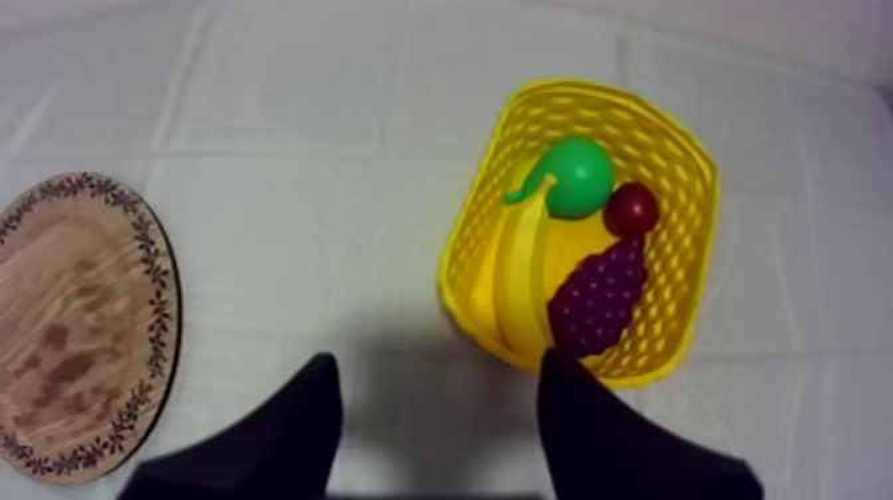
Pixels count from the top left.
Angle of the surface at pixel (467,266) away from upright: 29 degrees
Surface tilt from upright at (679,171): 11 degrees
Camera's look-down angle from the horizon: 73 degrees
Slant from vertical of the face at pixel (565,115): 8 degrees
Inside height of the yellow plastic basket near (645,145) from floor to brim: 0.104 m
